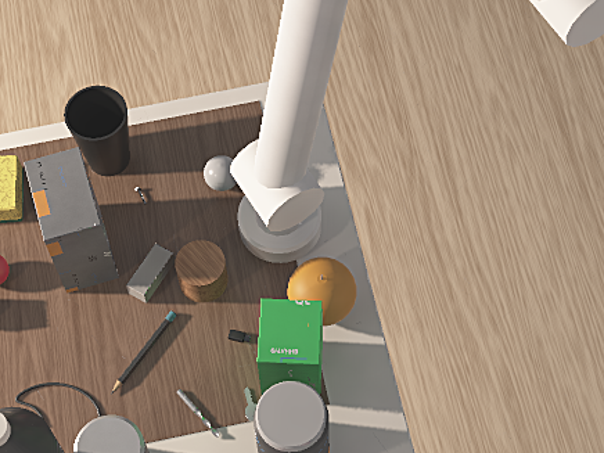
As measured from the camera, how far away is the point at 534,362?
101.04 inches

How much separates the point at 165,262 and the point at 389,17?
137.7 cm

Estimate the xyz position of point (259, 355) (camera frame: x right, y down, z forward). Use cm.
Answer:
(-4.5, 13.6, 149.1)

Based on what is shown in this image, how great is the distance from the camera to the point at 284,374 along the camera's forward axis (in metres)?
1.52

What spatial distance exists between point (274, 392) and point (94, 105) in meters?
0.44

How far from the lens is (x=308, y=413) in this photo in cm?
144.6

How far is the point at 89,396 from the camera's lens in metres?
1.60

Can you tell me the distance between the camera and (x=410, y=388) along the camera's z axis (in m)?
2.55

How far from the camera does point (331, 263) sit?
5.229ft

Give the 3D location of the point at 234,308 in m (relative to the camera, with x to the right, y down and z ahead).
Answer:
(-0.078, 0.095, 1.645)

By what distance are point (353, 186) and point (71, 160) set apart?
1.21 meters

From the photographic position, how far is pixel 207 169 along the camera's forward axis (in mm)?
1684

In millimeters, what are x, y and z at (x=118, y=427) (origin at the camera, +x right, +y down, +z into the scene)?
(-191, 209, 1471)

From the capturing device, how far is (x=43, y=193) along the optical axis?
5.083 ft

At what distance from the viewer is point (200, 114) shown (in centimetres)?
175.8
